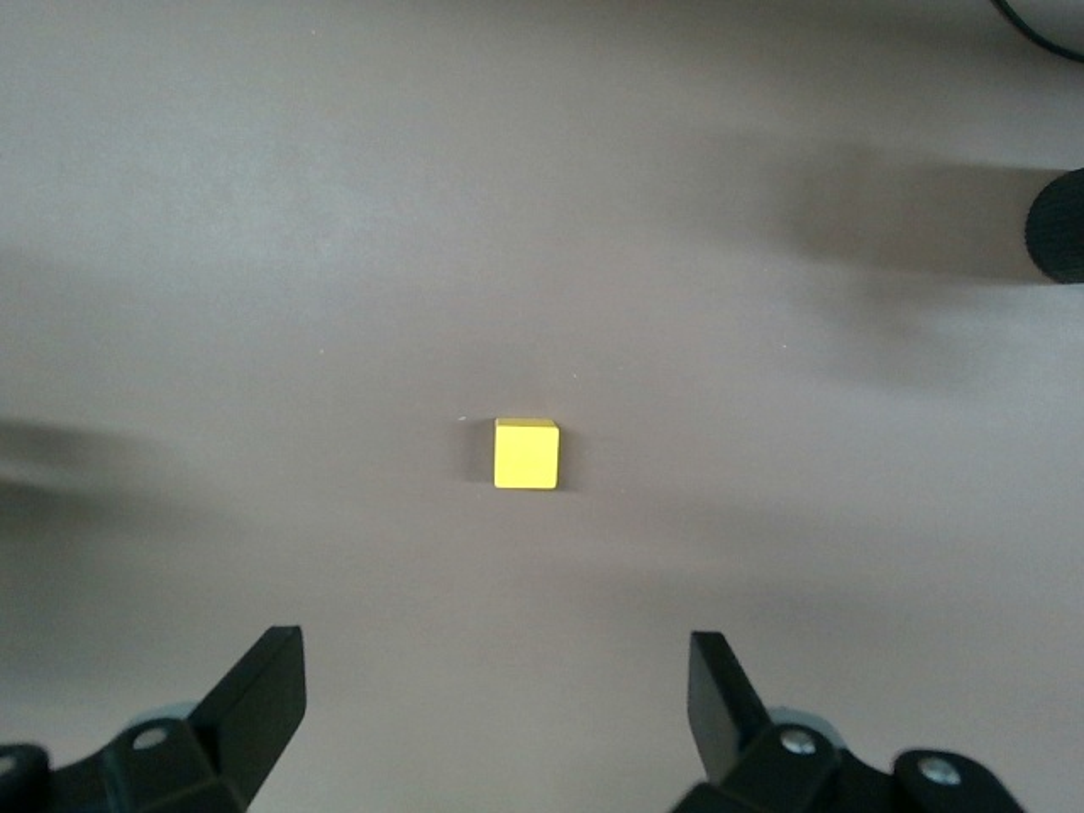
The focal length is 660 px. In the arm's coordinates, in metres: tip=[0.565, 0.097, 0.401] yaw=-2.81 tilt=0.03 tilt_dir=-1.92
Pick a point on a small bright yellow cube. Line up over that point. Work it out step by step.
Small bright yellow cube: pixel (525, 444)
Spot straight below the gripper: (519, 443)
Error right in the picture ≈ 0.005 m
Error up in the picture ≈ -0.002 m
Picture right, in the arm's axes = (cos(yaw), sin(yaw)) = (cos(-2.81), sin(-2.81)) = (-0.946, -0.326)
Picture up, in the arm's axes = (-sin(yaw), cos(yaw)) = (0.326, -0.946)
Move = error right × picture right + error up × picture up = 0.005 × (-0.946, -0.326) + (-0.002) × (0.326, -0.946) = (-0.005, 0.000) m
Target = tip + move = (0.565, 0.097) + (-0.005, 0.000) = (0.560, 0.097) m
Distance to move = √((-0.005)² + 0.000²) = 0.005 m
Lined up already (within 0.02 m)? 0.005 < 0.02, so yes
